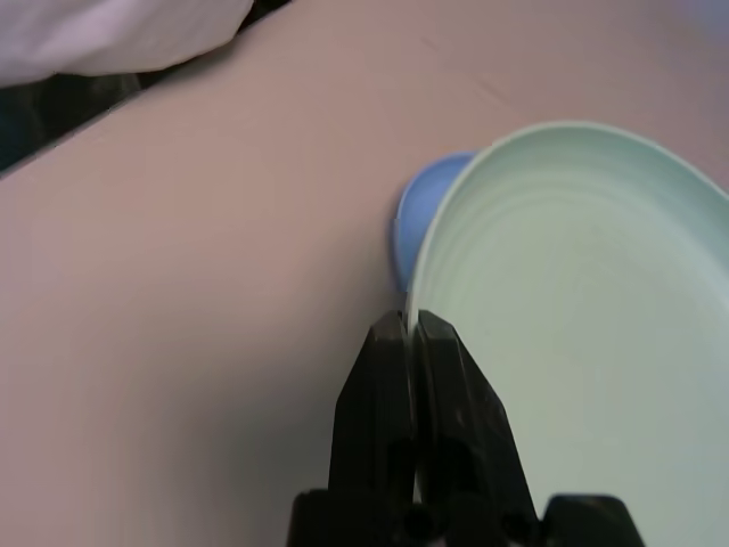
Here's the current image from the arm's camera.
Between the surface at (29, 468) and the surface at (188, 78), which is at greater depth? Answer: surface at (188, 78)
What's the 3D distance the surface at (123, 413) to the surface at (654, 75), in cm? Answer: 73.4
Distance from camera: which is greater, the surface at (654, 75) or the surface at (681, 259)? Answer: surface at (654, 75)
